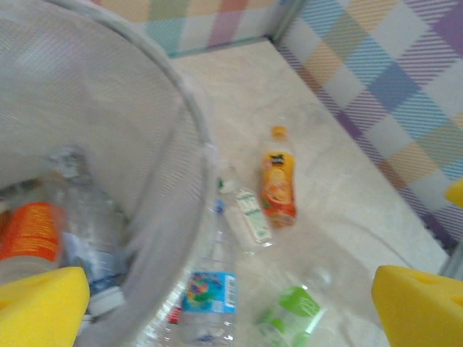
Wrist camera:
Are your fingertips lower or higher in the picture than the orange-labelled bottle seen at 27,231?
lower
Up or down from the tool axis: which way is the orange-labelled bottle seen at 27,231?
down
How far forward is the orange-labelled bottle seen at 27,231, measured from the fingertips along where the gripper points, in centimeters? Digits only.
16.2
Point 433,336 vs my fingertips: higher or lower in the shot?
lower
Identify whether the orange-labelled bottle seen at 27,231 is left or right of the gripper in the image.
left
